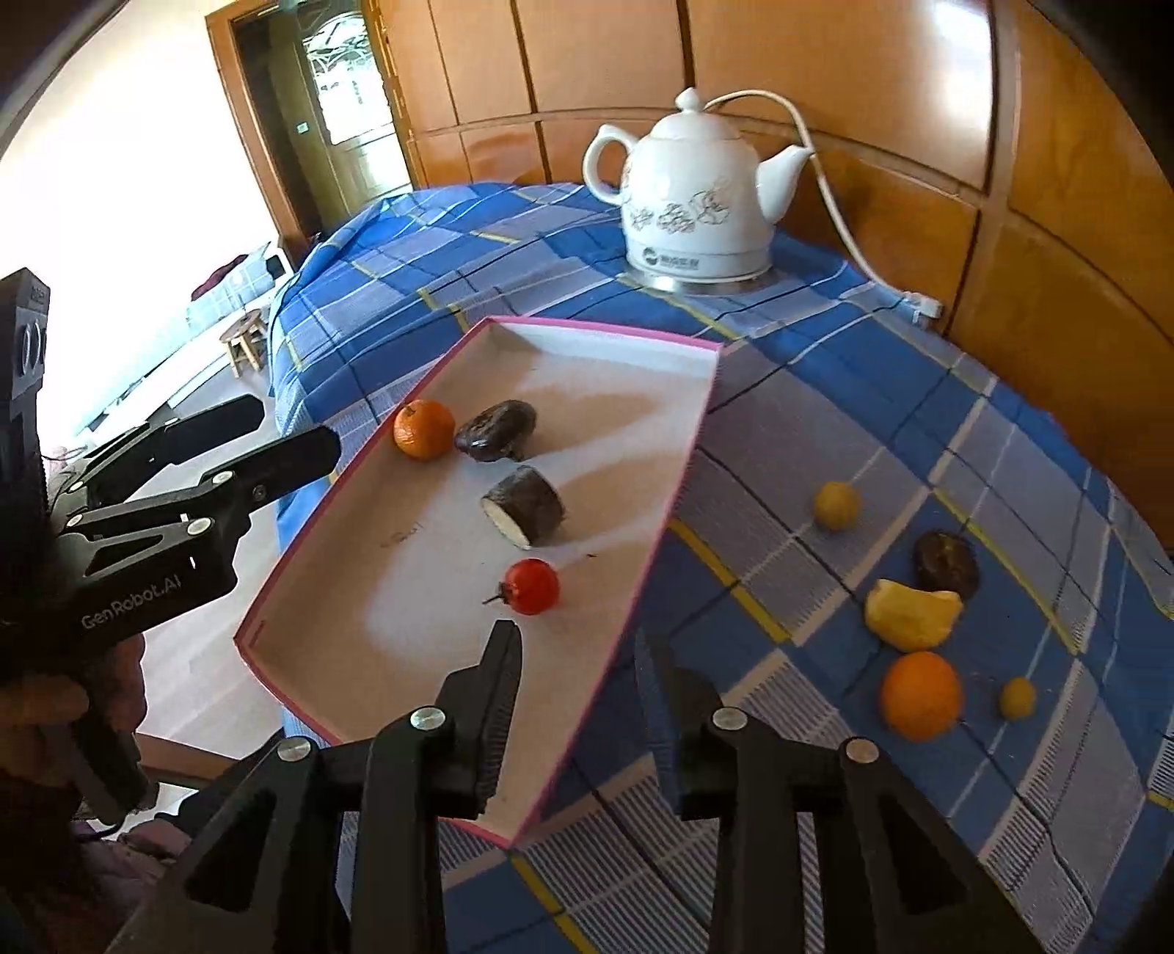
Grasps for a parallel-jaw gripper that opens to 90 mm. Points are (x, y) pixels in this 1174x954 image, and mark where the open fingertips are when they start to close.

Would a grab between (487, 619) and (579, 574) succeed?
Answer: Yes

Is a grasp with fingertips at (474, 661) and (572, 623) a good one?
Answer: No

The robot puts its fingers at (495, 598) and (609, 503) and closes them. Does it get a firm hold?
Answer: No

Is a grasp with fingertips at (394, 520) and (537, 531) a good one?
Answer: No

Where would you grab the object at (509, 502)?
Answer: [[495, 553], [563, 492]]

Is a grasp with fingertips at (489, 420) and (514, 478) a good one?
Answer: Yes

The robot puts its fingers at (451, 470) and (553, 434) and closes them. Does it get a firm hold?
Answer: Yes

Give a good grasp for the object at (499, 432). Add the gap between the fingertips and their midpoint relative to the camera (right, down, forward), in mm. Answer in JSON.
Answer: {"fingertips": [[447, 487], [554, 409]], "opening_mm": 85, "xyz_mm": [-46, -40, 271]}

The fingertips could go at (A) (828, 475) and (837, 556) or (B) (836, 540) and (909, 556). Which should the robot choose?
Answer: A

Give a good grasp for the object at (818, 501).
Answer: [[797, 491], [865, 536]]

